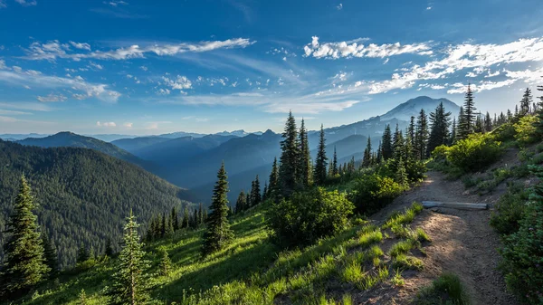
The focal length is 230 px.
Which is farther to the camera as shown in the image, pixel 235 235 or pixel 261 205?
pixel 261 205

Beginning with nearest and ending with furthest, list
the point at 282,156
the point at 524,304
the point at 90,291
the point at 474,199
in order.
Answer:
1. the point at 524,304
2. the point at 474,199
3. the point at 90,291
4. the point at 282,156

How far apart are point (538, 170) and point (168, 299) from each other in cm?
1336

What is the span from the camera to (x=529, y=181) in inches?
402

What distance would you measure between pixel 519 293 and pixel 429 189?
12.1 metres

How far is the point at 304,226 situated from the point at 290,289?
13.1ft

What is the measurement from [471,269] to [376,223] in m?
4.65

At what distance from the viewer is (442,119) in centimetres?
6350

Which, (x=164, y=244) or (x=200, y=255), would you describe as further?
(x=164, y=244)

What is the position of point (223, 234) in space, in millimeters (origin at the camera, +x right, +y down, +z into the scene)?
(-4770, 8269, 22859)

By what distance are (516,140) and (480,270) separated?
19.4 meters

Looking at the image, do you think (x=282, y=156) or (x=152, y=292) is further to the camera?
(x=282, y=156)

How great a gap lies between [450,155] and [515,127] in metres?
8.94

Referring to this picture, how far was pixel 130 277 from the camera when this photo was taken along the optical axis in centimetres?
770

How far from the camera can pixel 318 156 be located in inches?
2131

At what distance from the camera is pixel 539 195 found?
14.2 ft

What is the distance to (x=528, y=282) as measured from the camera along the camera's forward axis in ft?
13.8

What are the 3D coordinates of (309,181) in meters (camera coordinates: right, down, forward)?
(7.95, 6.13, 48.19)

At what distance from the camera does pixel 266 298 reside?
248 inches

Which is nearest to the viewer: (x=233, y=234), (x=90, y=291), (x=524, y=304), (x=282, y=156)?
(x=524, y=304)

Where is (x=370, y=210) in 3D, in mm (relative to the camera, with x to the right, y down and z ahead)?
(5910, 3454, 13578)

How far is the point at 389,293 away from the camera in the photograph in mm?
4965

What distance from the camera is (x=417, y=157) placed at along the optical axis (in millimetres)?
56750
